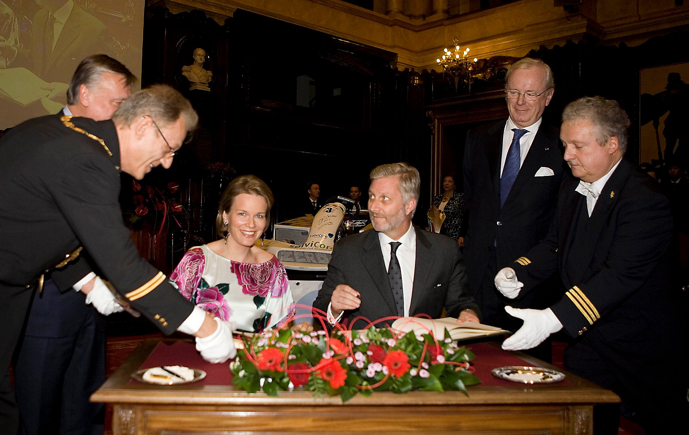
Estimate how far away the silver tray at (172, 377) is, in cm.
148.7
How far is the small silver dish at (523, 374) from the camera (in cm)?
158.9
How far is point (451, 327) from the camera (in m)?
1.759
